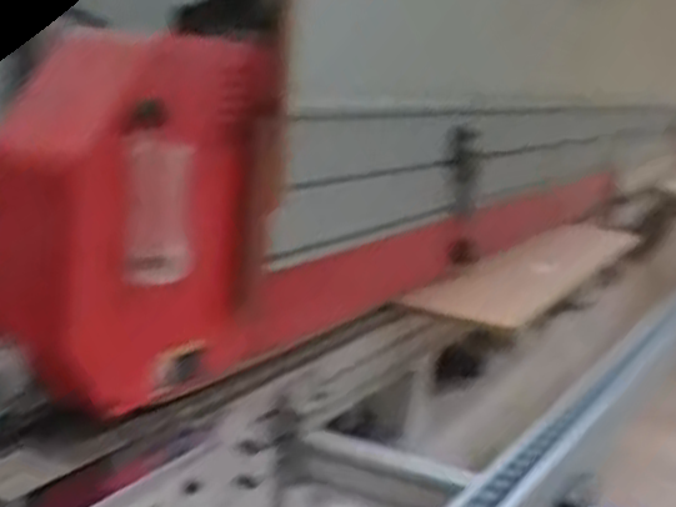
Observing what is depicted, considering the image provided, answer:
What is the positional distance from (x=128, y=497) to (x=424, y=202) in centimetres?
95.2

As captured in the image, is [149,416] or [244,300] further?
[244,300]

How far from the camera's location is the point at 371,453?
1327 mm

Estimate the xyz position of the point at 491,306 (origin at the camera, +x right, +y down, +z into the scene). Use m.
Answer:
(0.338, 0.117, 2.117)

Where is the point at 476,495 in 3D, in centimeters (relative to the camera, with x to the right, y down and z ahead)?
(14.3, 24.9, 99.2)

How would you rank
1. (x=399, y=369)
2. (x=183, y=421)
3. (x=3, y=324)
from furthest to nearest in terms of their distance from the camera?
(x=399, y=369) > (x=183, y=421) > (x=3, y=324)

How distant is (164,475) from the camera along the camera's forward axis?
3.520 ft

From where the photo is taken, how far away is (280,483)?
4.348ft

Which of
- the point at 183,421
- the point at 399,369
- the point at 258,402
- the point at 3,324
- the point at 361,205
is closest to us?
the point at 3,324

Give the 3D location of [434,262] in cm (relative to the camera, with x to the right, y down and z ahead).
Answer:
(19.7, 1.9, 196.9)

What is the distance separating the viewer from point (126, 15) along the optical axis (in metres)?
1.440

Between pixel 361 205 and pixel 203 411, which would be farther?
pixel 361 205

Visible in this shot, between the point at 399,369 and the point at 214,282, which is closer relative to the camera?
the point at 214,282

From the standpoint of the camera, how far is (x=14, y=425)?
0.955 meters

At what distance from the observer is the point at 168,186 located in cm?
94.8

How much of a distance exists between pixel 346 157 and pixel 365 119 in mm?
106

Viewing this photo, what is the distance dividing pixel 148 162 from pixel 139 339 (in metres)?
0.231

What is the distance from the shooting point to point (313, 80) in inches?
66.57

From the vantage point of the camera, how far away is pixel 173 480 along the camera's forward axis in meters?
1.088

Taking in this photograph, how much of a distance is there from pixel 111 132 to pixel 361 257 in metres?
1.132

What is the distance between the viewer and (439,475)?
1298 millimetres

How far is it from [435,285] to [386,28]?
0.679 metres

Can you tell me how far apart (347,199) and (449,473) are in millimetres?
734
